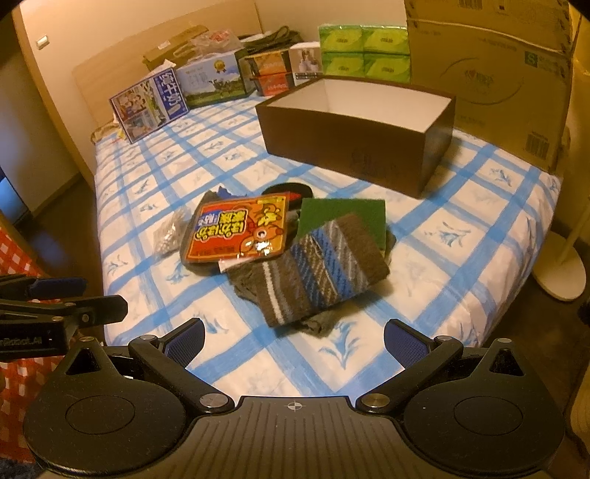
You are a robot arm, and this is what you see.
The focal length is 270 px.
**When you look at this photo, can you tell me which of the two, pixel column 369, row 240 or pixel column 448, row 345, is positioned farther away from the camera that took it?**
pixel column 369, row 240

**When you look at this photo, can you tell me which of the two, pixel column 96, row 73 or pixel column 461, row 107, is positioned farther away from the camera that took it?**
pixel column 96, row 73

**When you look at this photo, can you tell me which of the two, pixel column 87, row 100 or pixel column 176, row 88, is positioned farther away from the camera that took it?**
pixel column 87, row 100

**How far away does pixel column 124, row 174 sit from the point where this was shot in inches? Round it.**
28 inches

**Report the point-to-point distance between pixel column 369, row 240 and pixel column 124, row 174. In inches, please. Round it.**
30 inches

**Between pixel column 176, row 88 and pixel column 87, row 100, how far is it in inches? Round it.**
36 inches

